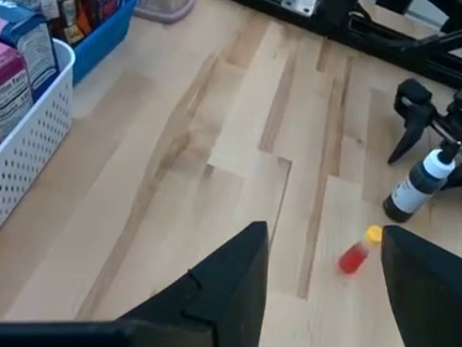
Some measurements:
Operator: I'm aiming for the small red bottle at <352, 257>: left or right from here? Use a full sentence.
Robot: Relative to the end effector, the small red bottle at <352, 257> falls on the right.
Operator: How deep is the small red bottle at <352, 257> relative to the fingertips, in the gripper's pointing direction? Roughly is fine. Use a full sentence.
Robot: The forward offset of the small red bottle at <352, 257> from the gripper's fingertips along the gripper's axis is 23 centimeters.
